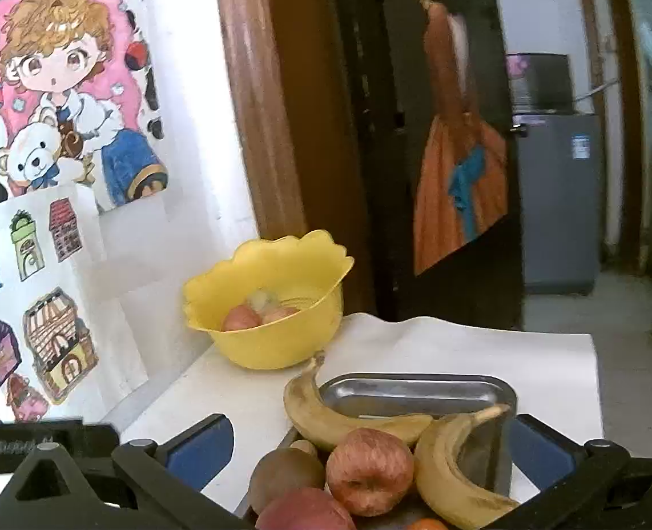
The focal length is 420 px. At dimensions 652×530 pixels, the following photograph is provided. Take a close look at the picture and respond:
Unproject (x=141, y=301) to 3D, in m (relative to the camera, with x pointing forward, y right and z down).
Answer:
(0.502, -0.232, 0.040)

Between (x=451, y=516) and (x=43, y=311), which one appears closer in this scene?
(x=451, y=516)

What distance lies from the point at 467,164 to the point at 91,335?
0.953 meters

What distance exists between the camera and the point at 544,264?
1752 millimetres

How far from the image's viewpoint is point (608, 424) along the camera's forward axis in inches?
40.14

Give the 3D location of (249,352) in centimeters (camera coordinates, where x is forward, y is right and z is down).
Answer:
(46.9, -8.7, 9.6)

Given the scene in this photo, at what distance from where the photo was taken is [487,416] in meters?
0.331

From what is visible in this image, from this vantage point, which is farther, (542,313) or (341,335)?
(542,313)

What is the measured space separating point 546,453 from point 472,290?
1141mm

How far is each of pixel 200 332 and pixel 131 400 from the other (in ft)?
0.504

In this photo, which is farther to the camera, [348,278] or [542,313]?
[542,313]

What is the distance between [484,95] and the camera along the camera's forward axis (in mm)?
1113

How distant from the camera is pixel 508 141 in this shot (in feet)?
4.213

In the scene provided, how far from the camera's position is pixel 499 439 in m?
0.321

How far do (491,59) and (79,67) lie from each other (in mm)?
1152

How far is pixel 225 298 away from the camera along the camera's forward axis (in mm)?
588

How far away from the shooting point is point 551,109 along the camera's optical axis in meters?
1.820

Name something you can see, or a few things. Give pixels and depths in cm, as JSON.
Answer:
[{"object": "red apple", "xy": [369, 470], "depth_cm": 27.3}, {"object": "tray", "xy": [412, 382], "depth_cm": 41.9}, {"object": "kiwi", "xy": [284, 473], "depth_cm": 29.6}, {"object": "bowl", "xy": [275, 350], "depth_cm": 46.9}]
